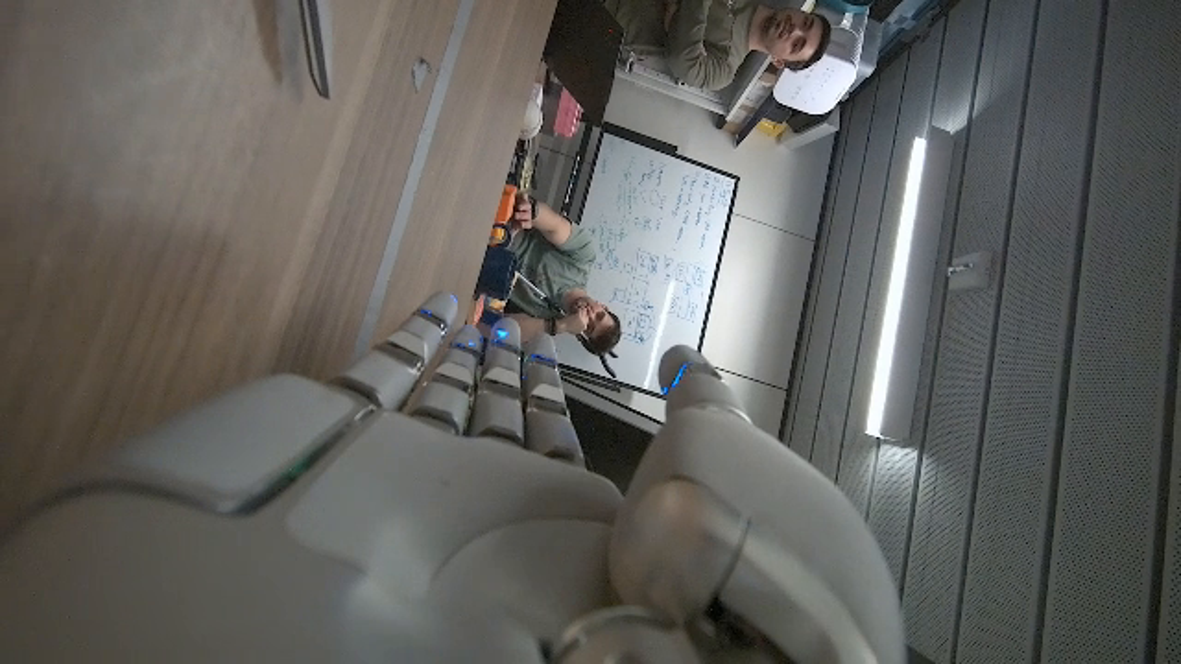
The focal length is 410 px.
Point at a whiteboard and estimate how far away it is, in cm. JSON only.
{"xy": [657, 233], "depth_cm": 224.6}
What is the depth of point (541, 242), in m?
1.69
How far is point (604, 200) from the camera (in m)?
2.25
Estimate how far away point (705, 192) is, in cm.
228.1
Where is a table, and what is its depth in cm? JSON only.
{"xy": [185, 203], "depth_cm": 11.6}
